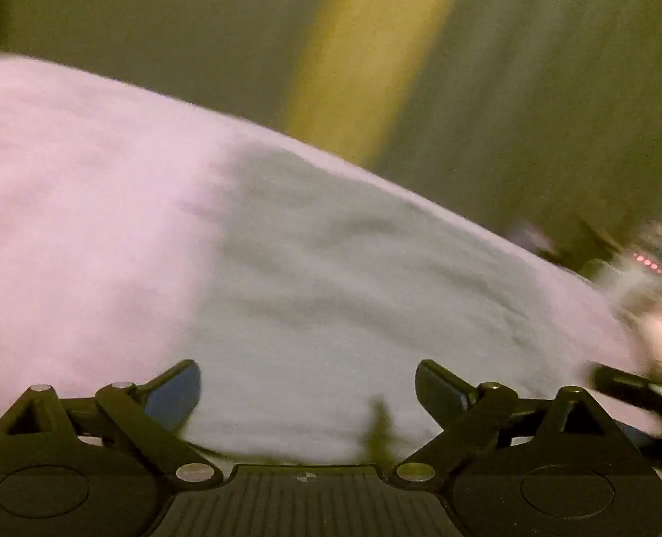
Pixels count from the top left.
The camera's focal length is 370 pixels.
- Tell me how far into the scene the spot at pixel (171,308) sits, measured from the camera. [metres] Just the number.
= 0.21
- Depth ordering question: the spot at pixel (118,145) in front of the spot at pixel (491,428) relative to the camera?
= nope
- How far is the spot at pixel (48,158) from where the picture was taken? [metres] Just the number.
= 0.25
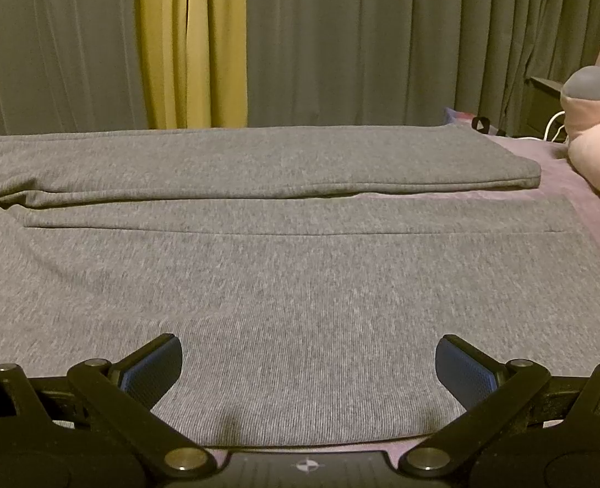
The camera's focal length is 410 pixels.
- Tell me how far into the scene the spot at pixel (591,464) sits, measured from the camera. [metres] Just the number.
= 0.04
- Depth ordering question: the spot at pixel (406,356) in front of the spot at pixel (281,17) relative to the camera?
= yep
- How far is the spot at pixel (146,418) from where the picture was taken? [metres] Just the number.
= 0.07
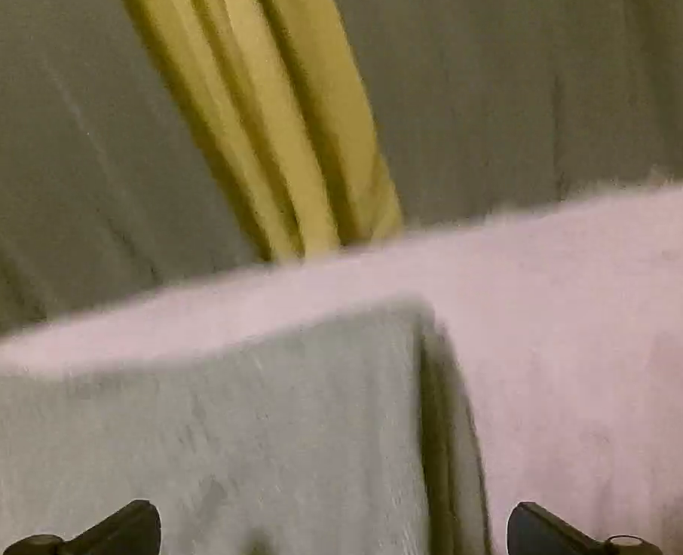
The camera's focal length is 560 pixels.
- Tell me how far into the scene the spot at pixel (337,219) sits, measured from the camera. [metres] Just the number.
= 1.04
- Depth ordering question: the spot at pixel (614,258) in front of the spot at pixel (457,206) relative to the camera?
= yep
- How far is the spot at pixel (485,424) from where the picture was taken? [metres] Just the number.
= 0.28
